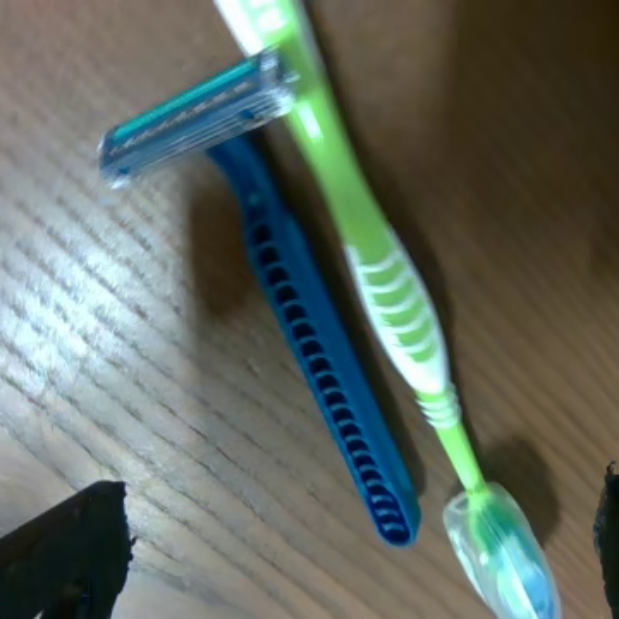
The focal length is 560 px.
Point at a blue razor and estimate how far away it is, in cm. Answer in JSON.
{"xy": [200, 121], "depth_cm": 10.1}
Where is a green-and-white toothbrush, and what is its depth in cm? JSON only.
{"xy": [502, 557], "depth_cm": 13.4}
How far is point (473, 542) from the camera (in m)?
0.140
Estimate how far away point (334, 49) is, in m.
0.112
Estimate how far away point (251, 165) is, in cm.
11.3
